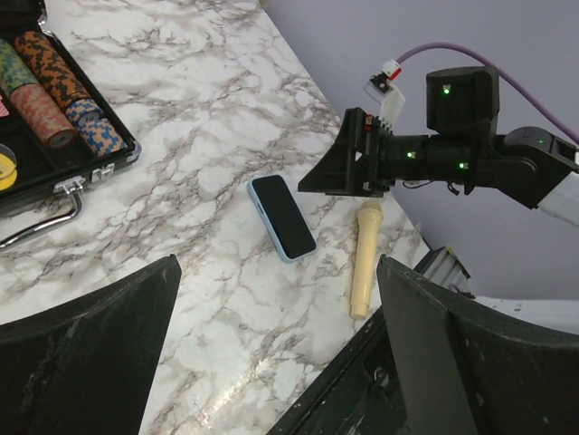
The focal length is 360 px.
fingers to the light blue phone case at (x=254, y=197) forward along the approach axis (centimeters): 32
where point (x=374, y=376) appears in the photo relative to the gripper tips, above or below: below
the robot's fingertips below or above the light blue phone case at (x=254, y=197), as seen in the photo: below
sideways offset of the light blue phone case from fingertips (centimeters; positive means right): -5
